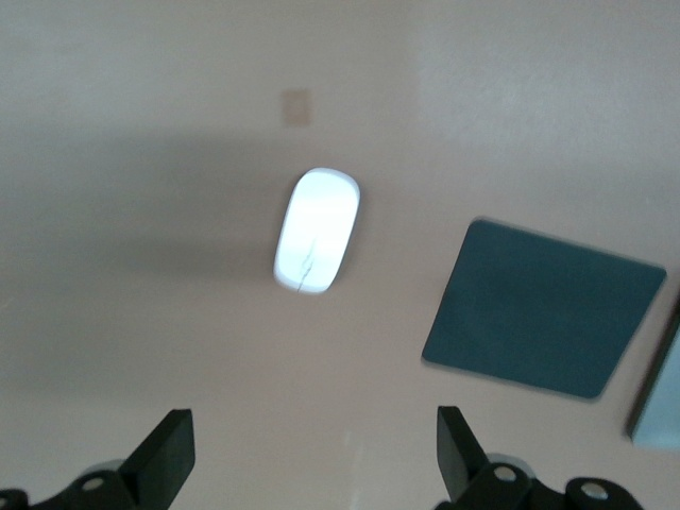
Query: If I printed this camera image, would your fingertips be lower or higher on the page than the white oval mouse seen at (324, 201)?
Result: Lower.
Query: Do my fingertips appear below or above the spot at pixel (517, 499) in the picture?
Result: Above.
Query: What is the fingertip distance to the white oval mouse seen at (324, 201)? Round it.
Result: 23 cm.
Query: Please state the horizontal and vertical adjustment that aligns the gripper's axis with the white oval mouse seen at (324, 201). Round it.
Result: Left by 1 cm and up by 10 cm.
